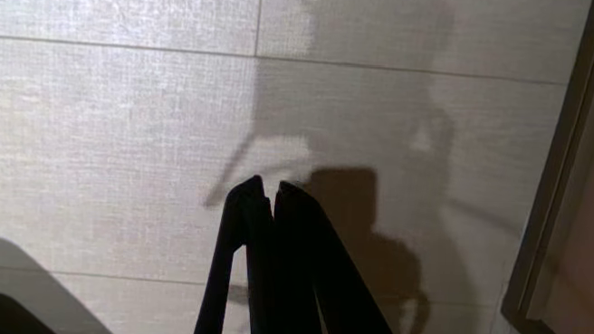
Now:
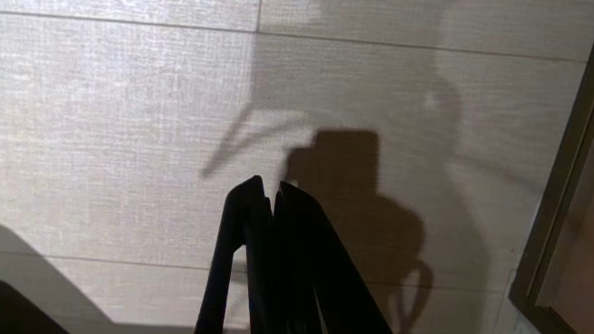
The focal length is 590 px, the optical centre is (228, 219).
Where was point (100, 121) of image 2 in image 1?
[105, 141]
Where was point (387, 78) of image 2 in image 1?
[378, 99]
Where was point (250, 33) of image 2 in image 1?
[248, 57]
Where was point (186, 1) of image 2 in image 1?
[187, 27]
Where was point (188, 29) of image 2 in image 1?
[190, 53]
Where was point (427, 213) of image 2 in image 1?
[422, 227]
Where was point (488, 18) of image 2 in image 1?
[473, 43]
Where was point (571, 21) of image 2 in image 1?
[552, 45]
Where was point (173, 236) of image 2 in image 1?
[174, 252]
